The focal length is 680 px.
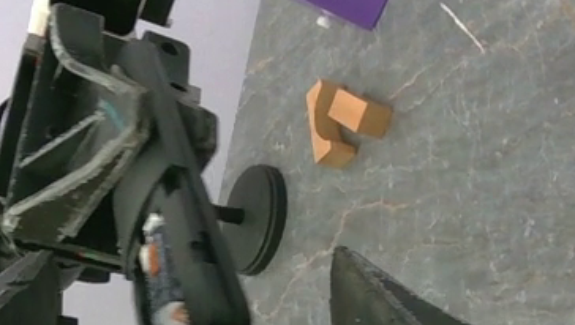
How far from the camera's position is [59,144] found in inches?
8.68

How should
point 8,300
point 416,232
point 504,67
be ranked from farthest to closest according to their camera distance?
point 416,232, point 504,67, point 8,300

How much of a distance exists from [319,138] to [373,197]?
0.249 feet

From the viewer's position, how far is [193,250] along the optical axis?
14.4 centimetres

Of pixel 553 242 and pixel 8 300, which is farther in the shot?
pixel 553 242

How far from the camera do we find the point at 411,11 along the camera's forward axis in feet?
1.815

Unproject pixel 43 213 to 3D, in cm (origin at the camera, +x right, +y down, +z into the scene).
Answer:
(-7.9, 1.6, 21.2)

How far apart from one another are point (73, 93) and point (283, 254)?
421 millimetres

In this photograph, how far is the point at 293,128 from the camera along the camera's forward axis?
68.7cm

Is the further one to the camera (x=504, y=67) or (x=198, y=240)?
(x=504, y=67)

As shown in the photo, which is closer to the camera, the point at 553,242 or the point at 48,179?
the point at 48,179

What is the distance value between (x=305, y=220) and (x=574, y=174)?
0.274m

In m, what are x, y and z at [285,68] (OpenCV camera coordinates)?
(-0.005, -0.099, 0.732)

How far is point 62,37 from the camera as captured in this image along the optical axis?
25.4 cm

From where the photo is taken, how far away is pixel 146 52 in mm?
230

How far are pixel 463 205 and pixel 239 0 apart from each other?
1.620ft

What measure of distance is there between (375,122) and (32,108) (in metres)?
0.339

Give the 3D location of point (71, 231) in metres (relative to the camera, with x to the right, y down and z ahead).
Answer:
(-0.072, 0.023, 0.219)

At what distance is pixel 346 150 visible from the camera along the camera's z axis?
1.883 ft

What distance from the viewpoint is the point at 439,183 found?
48.0 cm

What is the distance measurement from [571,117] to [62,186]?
0.301 meters

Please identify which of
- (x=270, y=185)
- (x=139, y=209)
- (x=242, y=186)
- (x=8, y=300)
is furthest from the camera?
(x=242, y=186)

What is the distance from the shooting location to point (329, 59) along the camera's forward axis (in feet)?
2.145
